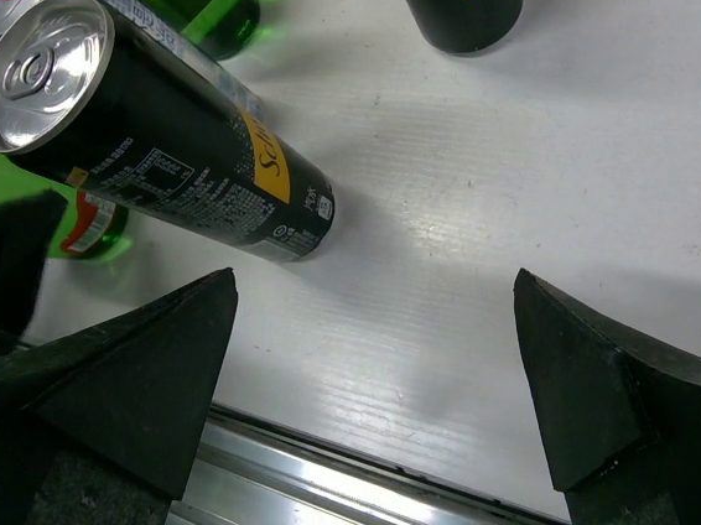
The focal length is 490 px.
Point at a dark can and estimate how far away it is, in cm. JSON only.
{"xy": [92, 107], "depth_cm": 13.4}
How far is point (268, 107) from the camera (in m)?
0.300
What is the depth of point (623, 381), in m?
0.079
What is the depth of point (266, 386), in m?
0.254
